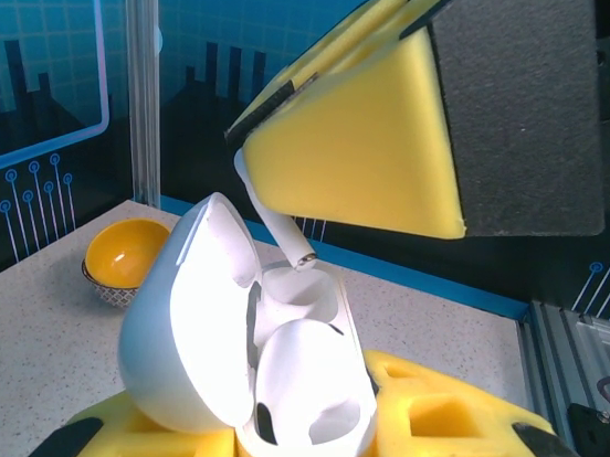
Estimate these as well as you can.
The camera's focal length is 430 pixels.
The range from the camera to the yellow bowl at pixel <126, 259> is 57.5 centimetres.
Of the two, the point at <549, 282> and the point at <19, 155>, the farther is the point at <549, 282>.
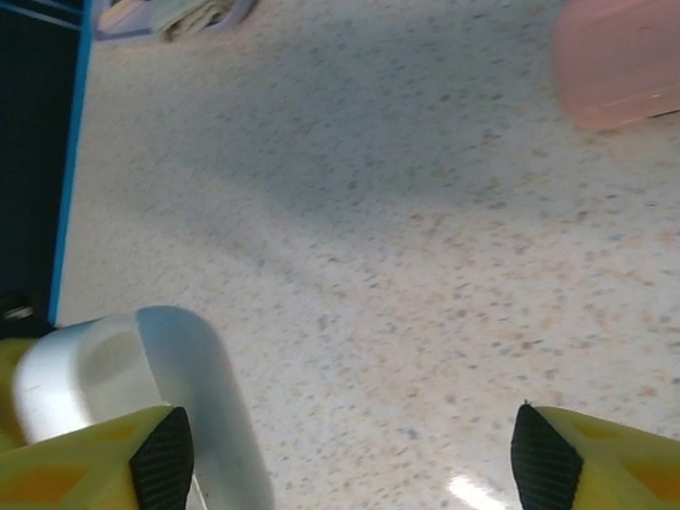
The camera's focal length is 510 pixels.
The range from the camera to the pink case at pixel <657, 42> is 13.7 centimetres.
Of the two, the point at <236, 81> and the point at <440, 219>, the farther is the point at <236, 81>.
